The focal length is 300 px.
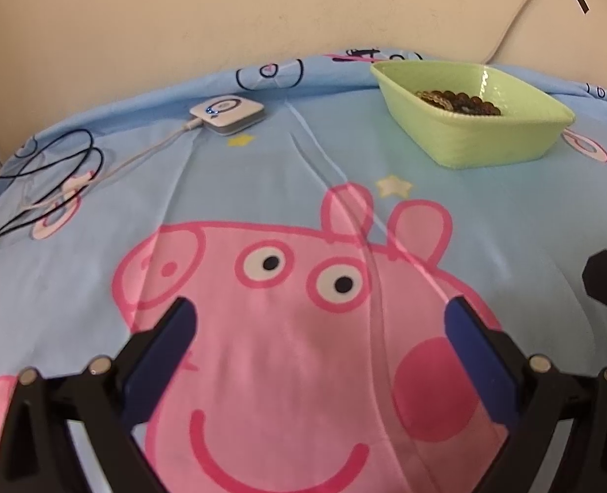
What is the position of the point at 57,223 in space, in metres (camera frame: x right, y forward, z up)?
(-0.243, 0.225, 0.016)

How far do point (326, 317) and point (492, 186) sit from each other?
0.538ft

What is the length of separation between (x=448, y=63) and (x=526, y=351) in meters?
0.32

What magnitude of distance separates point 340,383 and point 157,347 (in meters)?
0.08

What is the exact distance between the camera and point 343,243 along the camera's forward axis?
0.18 metres

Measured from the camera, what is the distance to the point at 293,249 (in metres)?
0.18

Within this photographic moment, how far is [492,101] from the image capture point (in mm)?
279

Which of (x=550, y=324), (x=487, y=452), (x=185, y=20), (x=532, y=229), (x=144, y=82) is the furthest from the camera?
(x=144, y=82)

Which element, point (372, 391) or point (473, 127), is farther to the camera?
point (473, 127)

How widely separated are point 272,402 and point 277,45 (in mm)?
375

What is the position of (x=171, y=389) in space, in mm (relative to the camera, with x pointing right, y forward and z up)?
(-65, 127, -71)

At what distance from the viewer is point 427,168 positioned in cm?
21.9

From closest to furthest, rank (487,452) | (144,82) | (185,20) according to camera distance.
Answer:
(487,452) → (185,20) → (144,82)

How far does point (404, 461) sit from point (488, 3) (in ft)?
1.64

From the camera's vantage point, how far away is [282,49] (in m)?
0.32

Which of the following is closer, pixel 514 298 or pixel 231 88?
pixel 514 298

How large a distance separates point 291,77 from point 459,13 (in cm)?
25.4

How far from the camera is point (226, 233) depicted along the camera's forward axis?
0.19 m

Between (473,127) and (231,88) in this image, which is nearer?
(473,127)

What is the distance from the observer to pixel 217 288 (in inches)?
6.52

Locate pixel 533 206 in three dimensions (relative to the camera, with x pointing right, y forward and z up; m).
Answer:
(0.173, 0.179, 0.027)

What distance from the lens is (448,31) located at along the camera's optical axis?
0.30 meters

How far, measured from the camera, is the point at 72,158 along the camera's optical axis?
1.023 feet
